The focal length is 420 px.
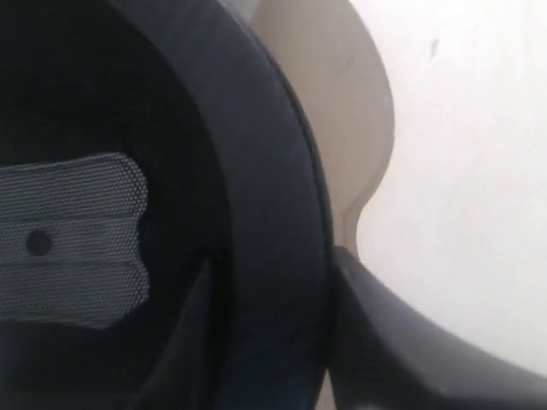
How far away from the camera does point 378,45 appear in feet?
0.70

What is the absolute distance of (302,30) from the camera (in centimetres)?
22.0

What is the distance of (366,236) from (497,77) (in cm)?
9.9

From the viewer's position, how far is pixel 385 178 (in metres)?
0.21

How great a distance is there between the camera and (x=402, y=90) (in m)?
0.21

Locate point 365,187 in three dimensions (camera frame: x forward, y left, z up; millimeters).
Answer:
(209, -47, -1)

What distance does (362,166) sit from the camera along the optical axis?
21.1cm

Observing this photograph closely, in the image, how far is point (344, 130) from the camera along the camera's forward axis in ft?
0.70

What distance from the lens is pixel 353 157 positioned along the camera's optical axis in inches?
8.33

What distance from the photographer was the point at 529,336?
192mm

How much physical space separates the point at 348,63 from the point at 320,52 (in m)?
0.02

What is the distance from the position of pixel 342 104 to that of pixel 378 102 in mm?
18

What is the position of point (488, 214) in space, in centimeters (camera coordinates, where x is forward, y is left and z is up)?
(19.9, -10.2, -1.4)

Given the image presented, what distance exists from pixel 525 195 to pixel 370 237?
0.07m

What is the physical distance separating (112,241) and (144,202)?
2.1 cm

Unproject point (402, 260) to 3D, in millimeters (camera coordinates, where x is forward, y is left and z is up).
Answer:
(203, -63, -36)

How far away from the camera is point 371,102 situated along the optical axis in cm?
21.3

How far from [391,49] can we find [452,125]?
4.9 centimetres
